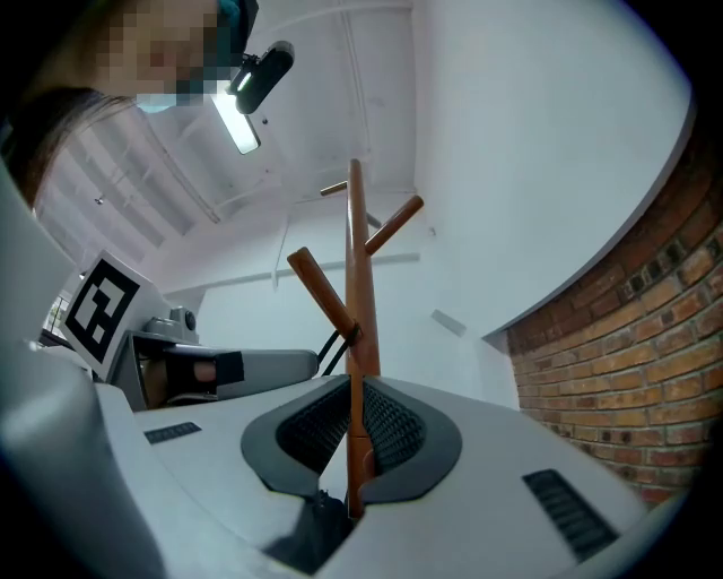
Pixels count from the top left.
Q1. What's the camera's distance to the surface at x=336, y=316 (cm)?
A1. 13.1 centimeters

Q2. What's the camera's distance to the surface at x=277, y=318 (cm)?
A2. 119.6 centimeters

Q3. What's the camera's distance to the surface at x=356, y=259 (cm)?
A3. 17.4 centimeters

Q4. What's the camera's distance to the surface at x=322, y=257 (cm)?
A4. 138.9 centimeters

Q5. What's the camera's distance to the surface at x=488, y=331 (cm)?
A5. 70.9 centimeters

